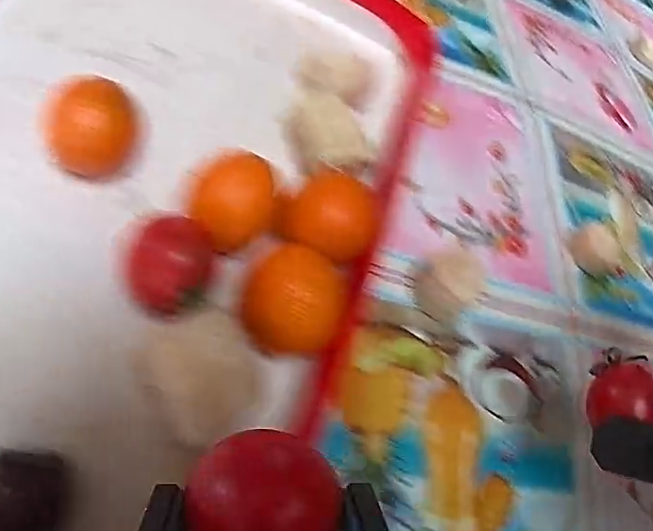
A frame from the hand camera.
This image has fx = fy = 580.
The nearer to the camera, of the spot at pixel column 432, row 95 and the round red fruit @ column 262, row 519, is the round red fruit @ column 262, row 519.
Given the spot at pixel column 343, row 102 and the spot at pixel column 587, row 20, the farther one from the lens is the spot at pixel column 587, row 20.
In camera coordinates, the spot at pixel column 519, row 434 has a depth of 22.6 centimeters.
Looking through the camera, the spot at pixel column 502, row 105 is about 33.3 centimeters away.
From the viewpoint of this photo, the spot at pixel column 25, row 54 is 21.4 centimeters away.
